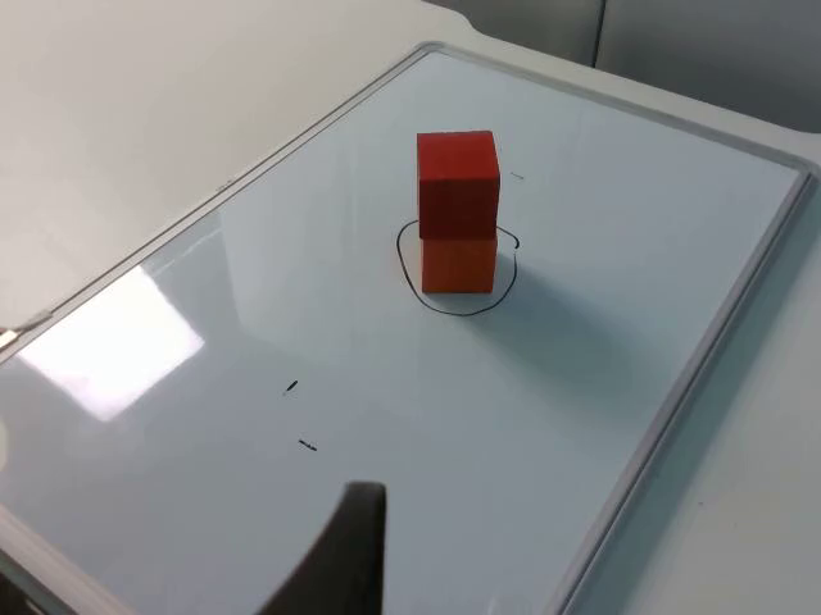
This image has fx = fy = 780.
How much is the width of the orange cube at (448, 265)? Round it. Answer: approx. 5 centimetres
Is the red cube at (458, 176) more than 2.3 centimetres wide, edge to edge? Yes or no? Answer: yes
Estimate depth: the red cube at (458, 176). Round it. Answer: approx. 47 centimetres
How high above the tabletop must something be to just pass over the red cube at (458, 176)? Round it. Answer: approx. 11 centimetres
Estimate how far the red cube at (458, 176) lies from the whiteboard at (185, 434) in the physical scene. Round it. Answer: approx. 23 centimetres
